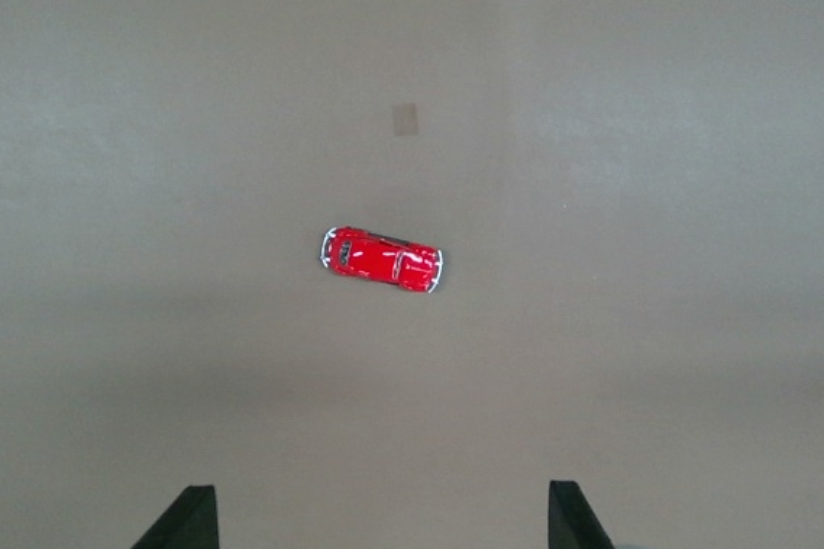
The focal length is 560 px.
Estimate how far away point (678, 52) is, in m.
0.539
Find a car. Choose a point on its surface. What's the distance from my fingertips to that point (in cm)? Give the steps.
Where the fingertips would meet: at (386, 493), depth ~ 16.4 cm
Car: at (354, 252), depth ~ 53.8 cm
Ahead = object depth - fingertip depth = 53.8 - 16.4 = 37.4 cm
Right of the fingertips ~ -5.4 cm
Down from the fingertips ~ -9.0 cm
Distance = sqrt(ahead**2 + right**2 + down**2) = sqrt(37.4**2 + (-5.4)**2 + (-9.0)**2) = 38.8 cm
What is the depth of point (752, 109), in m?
0.549
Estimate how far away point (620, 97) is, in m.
0.544
